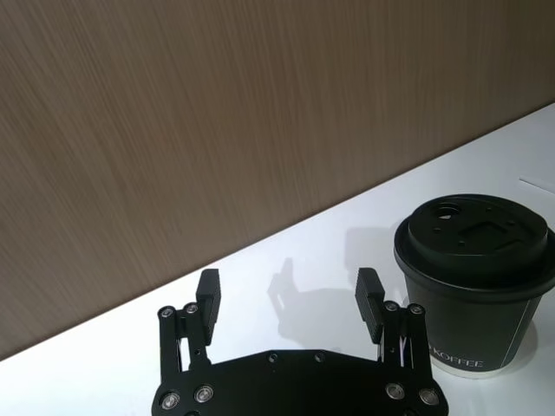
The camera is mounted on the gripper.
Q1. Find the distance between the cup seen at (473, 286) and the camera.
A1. Maybe 178 millimetres.

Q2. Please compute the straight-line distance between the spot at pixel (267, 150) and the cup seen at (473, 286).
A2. My estimate is 262 millimetres.

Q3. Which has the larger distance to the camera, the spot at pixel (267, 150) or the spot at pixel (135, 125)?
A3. My answer is the spot at pixel (267, 150).

